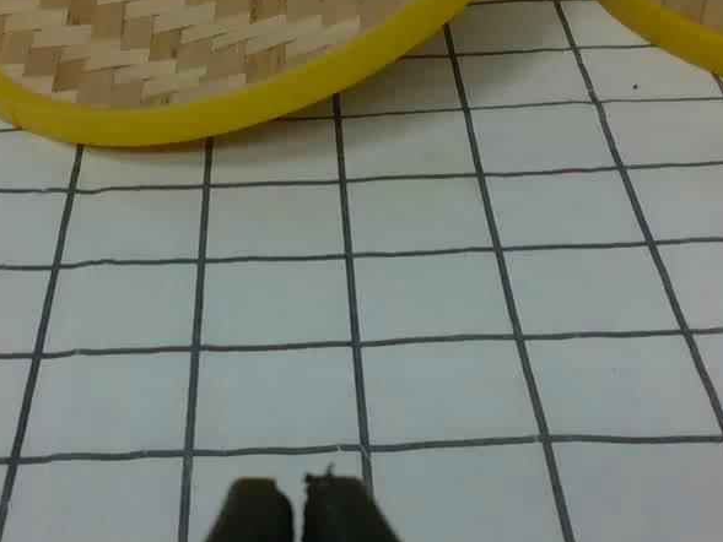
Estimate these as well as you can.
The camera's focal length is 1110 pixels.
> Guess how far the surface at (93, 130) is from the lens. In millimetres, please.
380 millimetres.
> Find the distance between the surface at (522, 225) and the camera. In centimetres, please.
36.0 centimetres.
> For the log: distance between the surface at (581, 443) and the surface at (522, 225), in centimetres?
8.9 centimetres.
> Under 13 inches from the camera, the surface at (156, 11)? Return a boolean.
False
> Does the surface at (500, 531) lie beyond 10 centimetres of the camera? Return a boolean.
True
